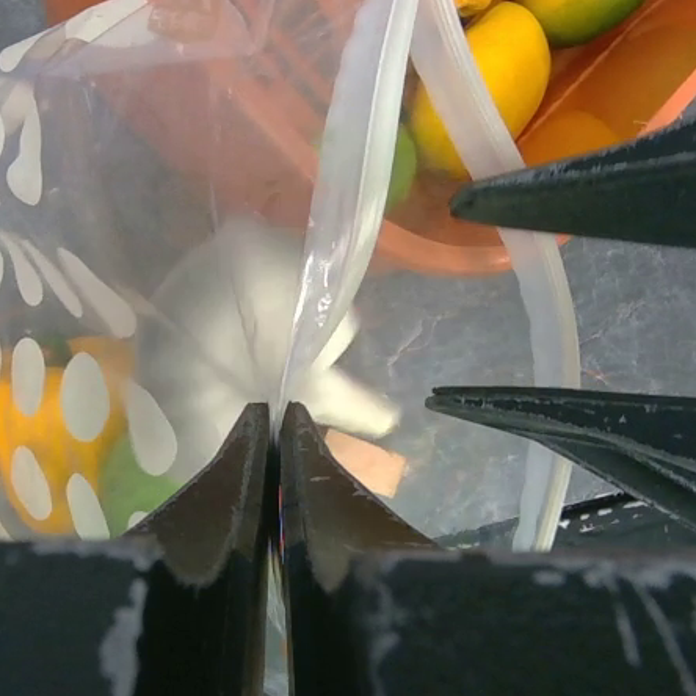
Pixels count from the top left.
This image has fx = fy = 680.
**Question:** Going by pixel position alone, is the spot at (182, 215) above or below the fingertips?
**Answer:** above

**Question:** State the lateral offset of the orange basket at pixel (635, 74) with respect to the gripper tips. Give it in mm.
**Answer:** right by 180

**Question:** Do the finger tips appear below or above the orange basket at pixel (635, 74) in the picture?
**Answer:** below

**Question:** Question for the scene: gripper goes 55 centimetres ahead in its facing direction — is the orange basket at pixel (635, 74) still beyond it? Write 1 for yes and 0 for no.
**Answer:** 0

